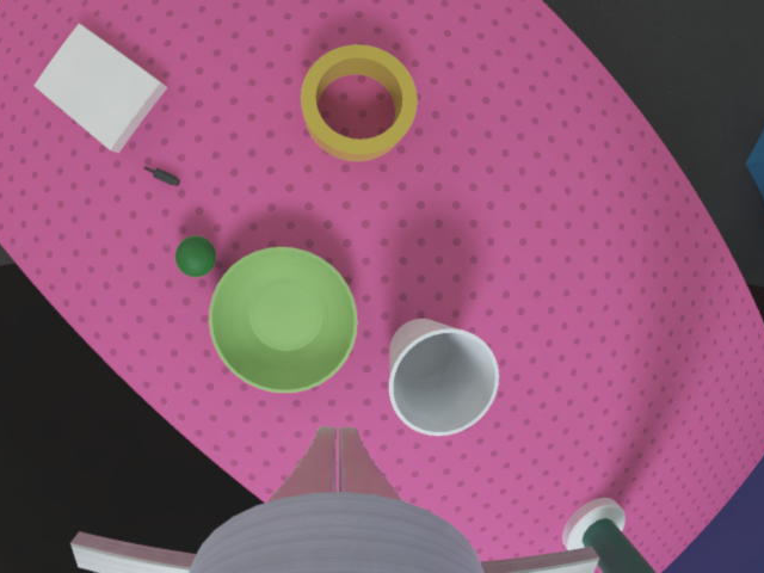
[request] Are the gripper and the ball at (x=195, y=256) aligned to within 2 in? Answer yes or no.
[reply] No
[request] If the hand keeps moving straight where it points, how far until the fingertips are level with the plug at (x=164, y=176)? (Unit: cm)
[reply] Approximately 27.3 cm
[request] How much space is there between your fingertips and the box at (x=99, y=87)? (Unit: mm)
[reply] Approximately 418 mm
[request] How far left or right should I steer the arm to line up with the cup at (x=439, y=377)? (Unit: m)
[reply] 0.102 m right
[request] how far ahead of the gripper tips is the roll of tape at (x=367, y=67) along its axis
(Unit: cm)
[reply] Approximately 26.3 cm
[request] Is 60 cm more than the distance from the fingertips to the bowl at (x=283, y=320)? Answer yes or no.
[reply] Yes
